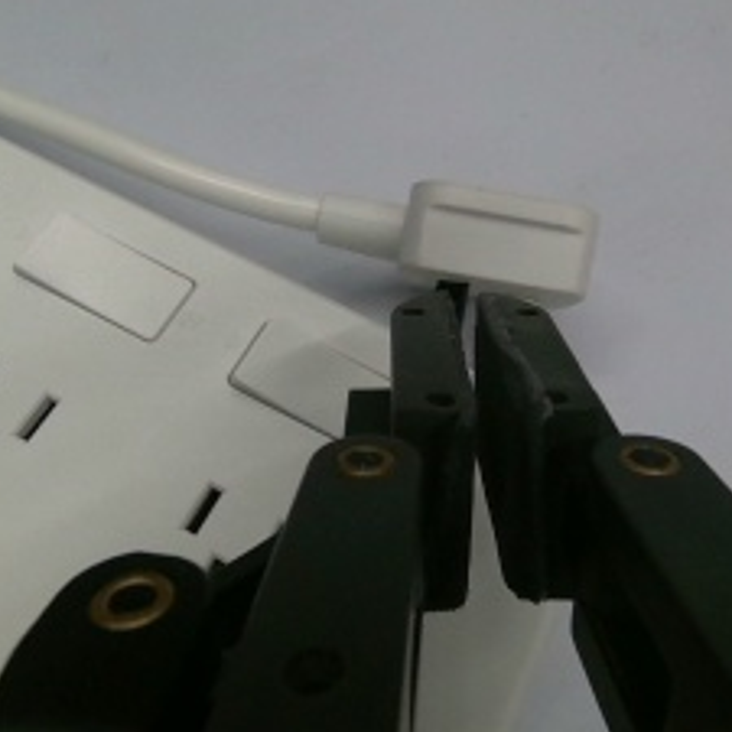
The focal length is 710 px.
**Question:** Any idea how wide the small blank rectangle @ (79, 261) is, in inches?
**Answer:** 0.5 in

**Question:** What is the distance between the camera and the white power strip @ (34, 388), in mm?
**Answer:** 116 mm

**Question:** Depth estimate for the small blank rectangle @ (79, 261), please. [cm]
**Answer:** 12.6 cm

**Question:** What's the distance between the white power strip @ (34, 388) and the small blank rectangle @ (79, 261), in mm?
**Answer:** 25 mm

